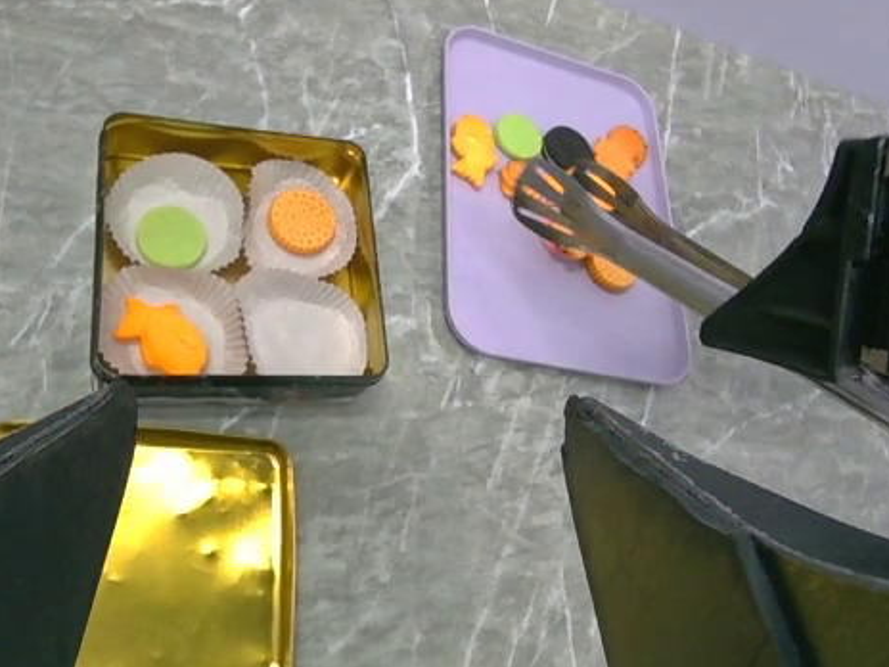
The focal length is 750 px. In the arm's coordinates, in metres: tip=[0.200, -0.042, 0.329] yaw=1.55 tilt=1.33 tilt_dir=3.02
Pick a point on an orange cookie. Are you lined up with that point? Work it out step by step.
Orange cookie: at (299, 213)
Spot straight below the gripper: (151, 565)
Error right in the image ≈ 0.067 m
Error up in the image ≈ 0.233 m
Image right, in the arm's axes = (cos(yaw), sin(yaw)) = (cos(1.55), sin(1.55)) = (0.021, 1.000)
Image up, in the arm's axes = (-sin(yaw), cos(yaw)) = (-1.000, 0.021)
Move = error right × image right + error up × image up = 0.067 × (0.021, 1.000) + 0.233 × (-1.000, 0.021) = (-0.232, 0.072) m
New position = tip + move = (0.200, -0.042) + (-0.232, 0.072) = (-0.032, 0.030) m
Distance to move = √((-0.232)² + 0.072²) = 0.243 m
Lined up (within 0.02 m)? 0.243 ≥ 0.02, so no
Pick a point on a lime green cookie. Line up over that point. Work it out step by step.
Lime green cookie: at (173, 238)
Spot straight below the gripper: (151, 565)
Error right in the image ≈ -0.014 m (measured in the arm's xy plane; from this camera angle, the point appears right of the landing spot)
Error up in the image ≈ 0.198 m
Image right, in the arm's axes = (cos(yaw), sin(yaw)) = (cos(1.55), sin(1.55)) = (0.021, 1.000)
Image up, in the arm's axes = (-sin(yaw), cos(yaw)) = (-1.000, 0.021)
Move = error right × image right + error up × image up = -0.014 × (0.021, 1.000) + 0.198 × (-1.000, 0.021) = (-0.198, -0.010) m
New position = tip + move = (0.200, -0.042) + (-0.198, -0.010) = (0.002, -0.052) m
Distance to move = √((-0.198)² + (-0.010)²) = 0.198 m
Lined up before the move (within 0.02 m)? 0.198 ≥ 0.02, so no
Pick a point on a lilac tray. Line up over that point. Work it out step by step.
Lilac tray: at (522, 305)
Spot straight below the gripper: (151, 565)
Error right in the image ≈ 0.250 m
Error up in the image ≈ 0.204 m
Image right, in the arm's axes = (cos(yaw), sin(yaw)) = (cos(1.55), sin(1.55)) = (0.021, 1.000)
Image up, in the arm's axes = (-sin(yaw), cos(yaw)) = (-1.000, 0.021)
Move = error right × image right + error up × image up = 0.250 × (0.021, 1.000) + 0.204 × (-1.000, 0.021) = (-0.199, 0.254) m
New position = tip + move = (0.200, -0.042) + (-0.199, 0.254) = (0.001, 0.212) m
Distance to move = √((-0.199)² + 0.254²) = 0.323 m
Lined up before the move (within 0.02 m)? 0.323 ≥ 0.02, so no
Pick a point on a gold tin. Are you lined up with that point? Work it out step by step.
Gold tin: at (131, 137)
Spot straight below the gripper: (151, 565)
Error right in the image ≈ -0.050 m
Error up in the image ≈ 0.248 m
Image right, in the arm's axes = (cos(yaw), sin(yaw)) = (cos(1.55), sin(1.55)) = (0.021, 1.000)
Image up, in the arm's axes = (-sin(yaw), cos(yaw)) = (-1.000, 0.021)
Move = error right × image right + error up × image up = -0.050 × (0.021, 1.000) + 0.248 × (-1.000, 0.021) = (-0.249, -0.045) m
New position = tip + move = (0.200, -0.042) + (-0.249, -0.045) = (-0.049, -0.087) m
Distance to move = √((-0.249)² + (-0.045)²) = 0.253 m
Lined up (within 0.02 m)? 0.253 ≥ 0.02, so no
